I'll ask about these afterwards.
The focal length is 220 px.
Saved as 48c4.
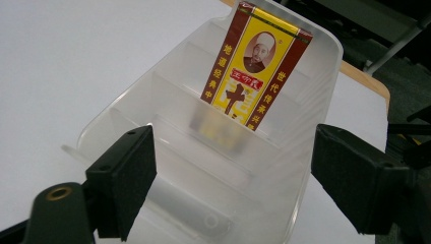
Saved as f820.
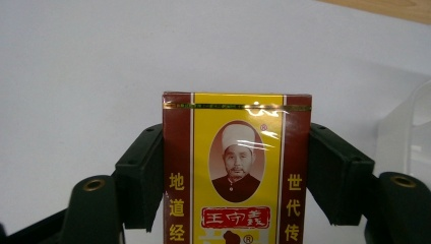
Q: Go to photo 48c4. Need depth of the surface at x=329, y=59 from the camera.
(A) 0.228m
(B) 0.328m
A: A
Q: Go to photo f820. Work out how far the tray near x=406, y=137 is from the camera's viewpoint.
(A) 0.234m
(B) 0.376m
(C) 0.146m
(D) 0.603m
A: C
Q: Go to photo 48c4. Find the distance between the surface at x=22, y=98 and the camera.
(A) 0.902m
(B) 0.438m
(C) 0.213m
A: C
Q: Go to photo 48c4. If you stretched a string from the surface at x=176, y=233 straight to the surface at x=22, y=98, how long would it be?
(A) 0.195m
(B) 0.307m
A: A
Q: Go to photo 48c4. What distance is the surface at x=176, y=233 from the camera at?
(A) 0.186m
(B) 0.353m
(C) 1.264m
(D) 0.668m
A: A
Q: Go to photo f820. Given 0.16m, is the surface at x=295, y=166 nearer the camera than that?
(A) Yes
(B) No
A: A
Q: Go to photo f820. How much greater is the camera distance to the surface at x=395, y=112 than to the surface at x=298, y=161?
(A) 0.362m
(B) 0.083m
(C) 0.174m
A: B
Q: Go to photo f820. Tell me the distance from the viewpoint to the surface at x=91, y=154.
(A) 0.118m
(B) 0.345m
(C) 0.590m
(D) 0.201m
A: D
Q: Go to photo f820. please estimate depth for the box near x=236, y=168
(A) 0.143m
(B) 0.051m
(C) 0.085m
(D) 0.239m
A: C
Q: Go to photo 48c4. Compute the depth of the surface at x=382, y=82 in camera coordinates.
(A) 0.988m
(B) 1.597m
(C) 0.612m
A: B
